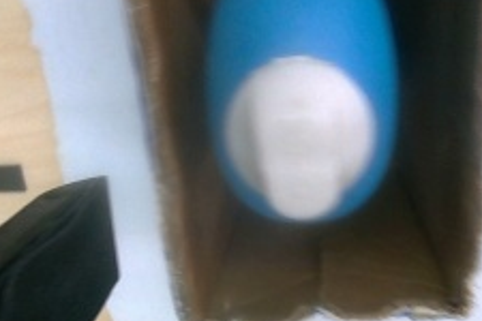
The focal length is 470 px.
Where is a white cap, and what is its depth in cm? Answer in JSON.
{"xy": [300, 116], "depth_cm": 9.5}
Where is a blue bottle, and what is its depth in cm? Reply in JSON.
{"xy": [303, 88], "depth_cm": 9.6}
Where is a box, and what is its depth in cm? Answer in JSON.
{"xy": [375, 266], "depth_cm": 17.1}
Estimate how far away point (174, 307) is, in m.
0.352
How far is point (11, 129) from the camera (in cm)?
33.7
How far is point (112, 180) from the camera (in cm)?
32.9
